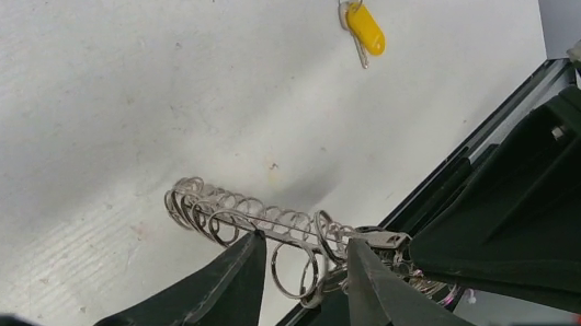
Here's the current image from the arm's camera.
Operator: Say whether the yellow key is less than 60 cm from the pincer tips.
Robot: yes
